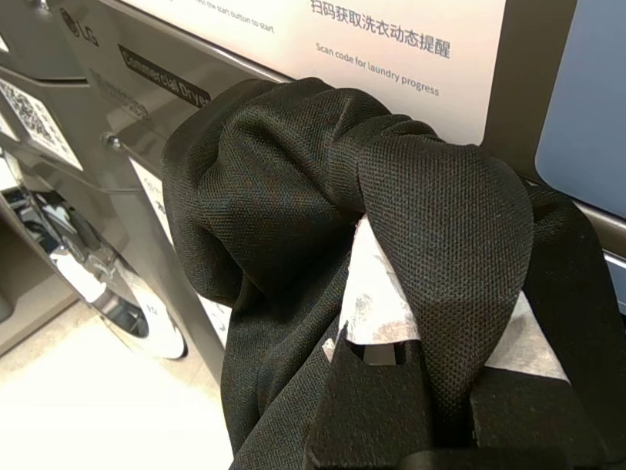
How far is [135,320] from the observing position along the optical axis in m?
0.965

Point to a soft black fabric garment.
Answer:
(318,181)

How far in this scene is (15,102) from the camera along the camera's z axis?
0.517m

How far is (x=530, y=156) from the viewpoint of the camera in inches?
4.93

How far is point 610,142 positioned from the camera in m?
0.107

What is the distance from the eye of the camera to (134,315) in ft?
3.171

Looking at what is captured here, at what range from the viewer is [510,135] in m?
0.126

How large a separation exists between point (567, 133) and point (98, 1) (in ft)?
0.728

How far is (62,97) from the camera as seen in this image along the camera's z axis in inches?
18.06

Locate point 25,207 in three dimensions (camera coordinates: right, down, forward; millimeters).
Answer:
(-510, -50, 969)

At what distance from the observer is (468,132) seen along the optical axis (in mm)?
136

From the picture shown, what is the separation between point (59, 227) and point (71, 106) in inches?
19.67

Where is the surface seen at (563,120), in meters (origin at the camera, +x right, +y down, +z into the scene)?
(0.060, -0.028, 0.112)
